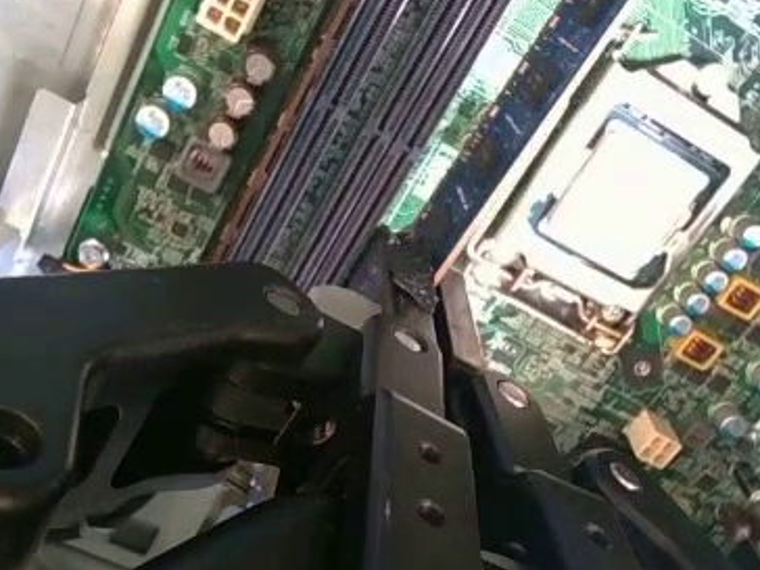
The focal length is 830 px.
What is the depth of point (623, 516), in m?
0.108
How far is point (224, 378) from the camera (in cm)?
10.6
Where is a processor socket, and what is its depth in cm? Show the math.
Pixel: (631, 191)
Endpoints: (532, 312), (694, 97)
Size in the image = sqrt((694 - 532)^2 + (312 - 97)^2) = 269 px
Actual size ≈ 6.7 cm
Depth = focal length * actual size / size in the image = 830 * 6.7 / 269 = 20.7 cm
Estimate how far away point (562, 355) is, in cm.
23.5
